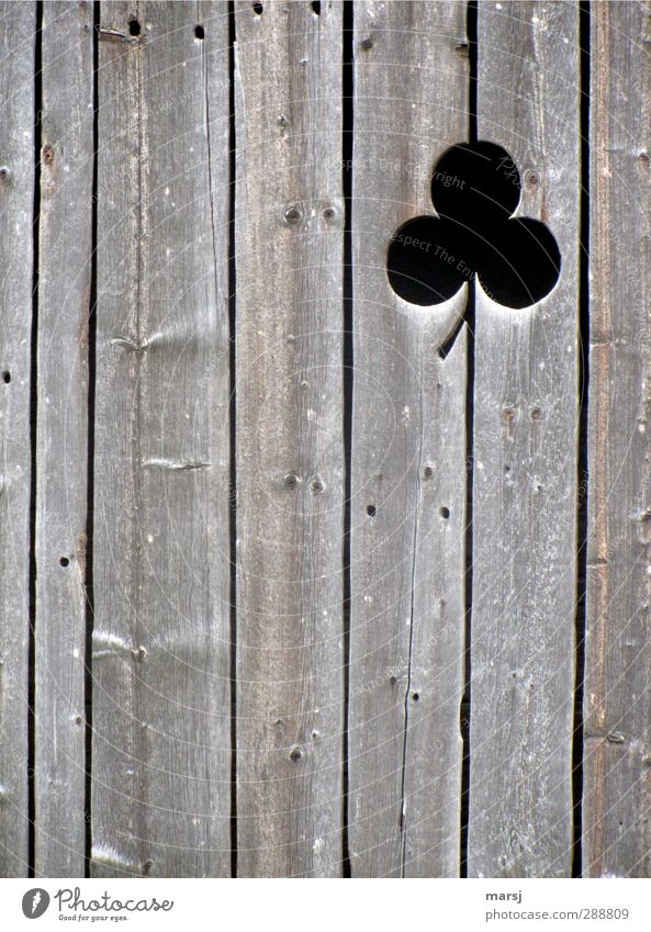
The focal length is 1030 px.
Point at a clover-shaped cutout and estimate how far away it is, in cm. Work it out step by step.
Pixel: (473, 234)
Edge pixels: (416, 302), (530, 177)
Size in the image = sqrt((530 - 416)**2 + (302 - 177)**2) = 169 px
Actual size ~ 17.2 cm
Depth = focal length * actual size / size in the image = 1030 * 17.2 / 169 = 104.8 cm
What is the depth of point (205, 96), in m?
1.032
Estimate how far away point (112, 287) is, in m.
1.047
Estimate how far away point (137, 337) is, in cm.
104.5
